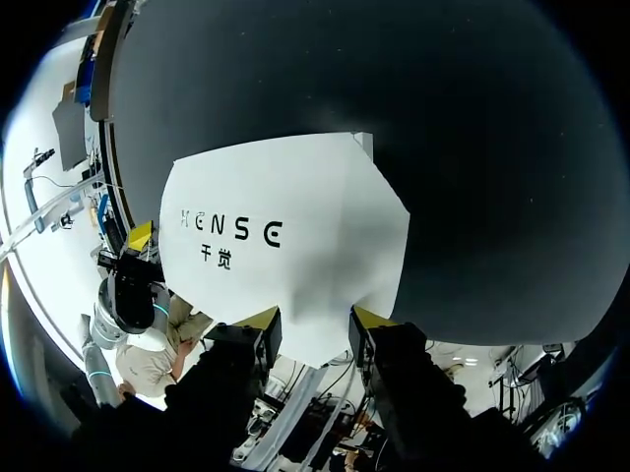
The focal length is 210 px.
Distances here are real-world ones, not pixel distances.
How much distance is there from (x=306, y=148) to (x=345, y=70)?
0.07 meters

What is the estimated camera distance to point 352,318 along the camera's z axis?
0.10 m

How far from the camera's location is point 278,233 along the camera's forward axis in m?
0.12

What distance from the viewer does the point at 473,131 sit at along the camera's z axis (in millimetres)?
94

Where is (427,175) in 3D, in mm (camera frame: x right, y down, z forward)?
(76, -42, 124)

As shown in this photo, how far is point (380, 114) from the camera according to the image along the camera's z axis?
0.391ft

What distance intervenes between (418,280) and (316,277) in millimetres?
100

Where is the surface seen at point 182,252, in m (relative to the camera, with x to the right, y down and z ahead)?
(-0.131, 0.015, 0.171)

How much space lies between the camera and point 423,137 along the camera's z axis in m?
0.11

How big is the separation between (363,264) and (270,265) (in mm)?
58

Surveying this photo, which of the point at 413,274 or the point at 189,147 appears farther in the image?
the point at 189,147

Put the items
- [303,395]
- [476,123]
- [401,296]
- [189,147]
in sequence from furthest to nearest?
[303,395] → [189,147] → [401,296] → [476,123]

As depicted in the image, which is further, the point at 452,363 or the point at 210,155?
the point at 452,363

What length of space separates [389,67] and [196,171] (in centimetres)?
17.4

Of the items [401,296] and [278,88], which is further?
[401,296]

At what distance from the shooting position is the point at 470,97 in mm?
84

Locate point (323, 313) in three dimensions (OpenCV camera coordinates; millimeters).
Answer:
(4, 45, 117)

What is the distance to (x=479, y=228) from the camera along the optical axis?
120 mm

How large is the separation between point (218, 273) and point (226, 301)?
0.02m

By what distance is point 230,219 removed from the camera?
0.14 metres

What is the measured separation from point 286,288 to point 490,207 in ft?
0.51

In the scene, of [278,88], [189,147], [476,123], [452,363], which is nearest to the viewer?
[476,123]

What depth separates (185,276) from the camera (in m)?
0.17
